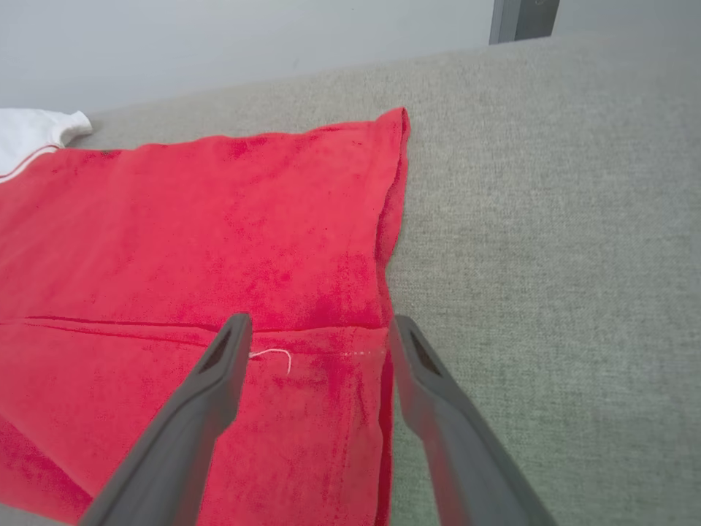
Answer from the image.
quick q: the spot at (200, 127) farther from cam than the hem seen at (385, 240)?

Yes.

